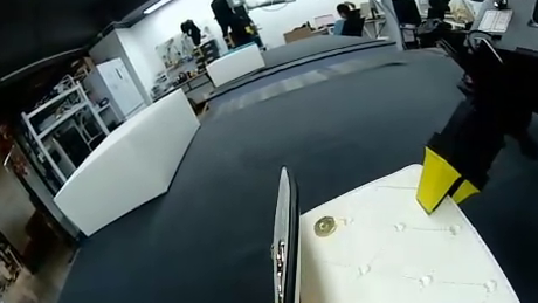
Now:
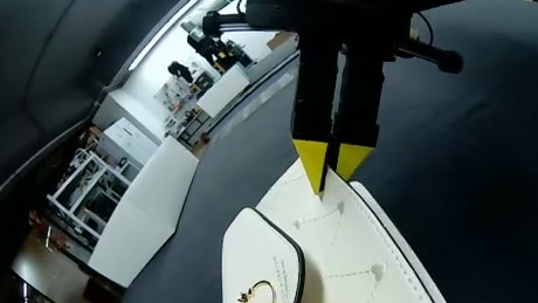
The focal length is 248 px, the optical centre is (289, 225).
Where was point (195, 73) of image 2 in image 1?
[205, 38]
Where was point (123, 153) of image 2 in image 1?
[107, 94]
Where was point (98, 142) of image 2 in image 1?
[88, 74]
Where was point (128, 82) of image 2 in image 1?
[137, 24]
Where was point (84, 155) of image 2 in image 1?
[70, 83]
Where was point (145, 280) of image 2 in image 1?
[119, 235]
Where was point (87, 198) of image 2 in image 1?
[58, 127]
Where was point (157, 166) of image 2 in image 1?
[161, 117]
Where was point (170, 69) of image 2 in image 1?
[182, 26]
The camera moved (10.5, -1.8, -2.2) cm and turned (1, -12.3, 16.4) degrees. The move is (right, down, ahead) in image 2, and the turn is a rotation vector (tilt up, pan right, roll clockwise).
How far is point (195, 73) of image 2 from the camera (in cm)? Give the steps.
In image 1: (205, 38)
Lens distortion: too large to triangulate
Estimated depth ≈ 451.1 cm
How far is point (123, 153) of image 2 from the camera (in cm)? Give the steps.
In image 1: (107, 94)
Lens distortion: too large to triangulate
Estimated depth ≈ 400.2 cm
